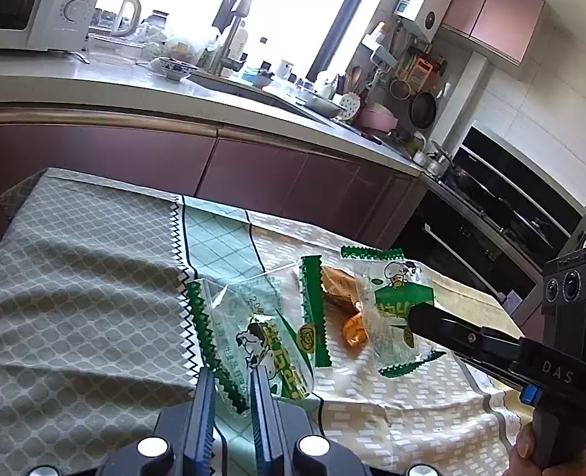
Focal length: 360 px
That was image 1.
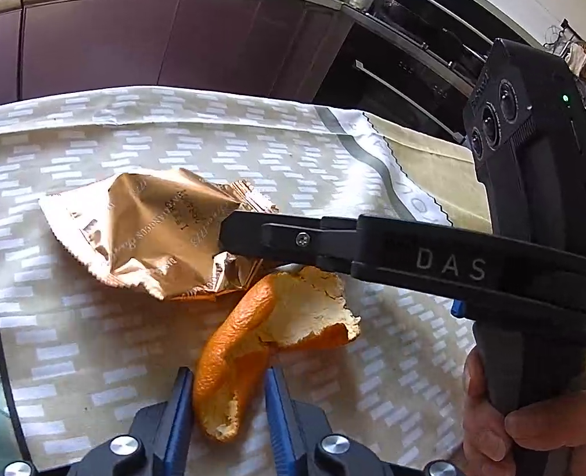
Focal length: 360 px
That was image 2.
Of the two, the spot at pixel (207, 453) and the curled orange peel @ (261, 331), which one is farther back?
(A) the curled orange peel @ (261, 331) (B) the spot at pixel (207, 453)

A

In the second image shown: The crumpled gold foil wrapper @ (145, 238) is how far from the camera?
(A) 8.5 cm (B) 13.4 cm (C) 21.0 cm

B

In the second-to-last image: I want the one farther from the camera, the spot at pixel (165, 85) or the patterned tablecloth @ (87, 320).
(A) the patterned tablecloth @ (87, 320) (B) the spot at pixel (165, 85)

B

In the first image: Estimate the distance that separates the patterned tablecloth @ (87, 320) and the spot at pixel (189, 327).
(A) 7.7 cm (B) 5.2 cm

A

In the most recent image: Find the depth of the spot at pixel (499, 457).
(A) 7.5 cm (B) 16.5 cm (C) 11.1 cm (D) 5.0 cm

C

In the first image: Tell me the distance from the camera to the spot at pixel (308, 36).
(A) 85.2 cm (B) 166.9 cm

B

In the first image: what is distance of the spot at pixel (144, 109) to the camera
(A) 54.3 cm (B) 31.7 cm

A

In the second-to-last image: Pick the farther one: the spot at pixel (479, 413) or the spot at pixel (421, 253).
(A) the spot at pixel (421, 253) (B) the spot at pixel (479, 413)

A

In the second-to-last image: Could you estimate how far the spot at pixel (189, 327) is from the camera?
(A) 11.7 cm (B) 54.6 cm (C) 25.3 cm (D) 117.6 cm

C

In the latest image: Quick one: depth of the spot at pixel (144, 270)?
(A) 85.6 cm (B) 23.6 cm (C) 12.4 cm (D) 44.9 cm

C

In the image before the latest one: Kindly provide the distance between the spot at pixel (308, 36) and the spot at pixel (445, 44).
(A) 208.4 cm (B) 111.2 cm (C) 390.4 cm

B

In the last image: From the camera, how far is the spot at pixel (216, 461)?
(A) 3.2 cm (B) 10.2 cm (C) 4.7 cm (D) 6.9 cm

B

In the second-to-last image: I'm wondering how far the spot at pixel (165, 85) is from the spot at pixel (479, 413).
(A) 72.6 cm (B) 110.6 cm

A

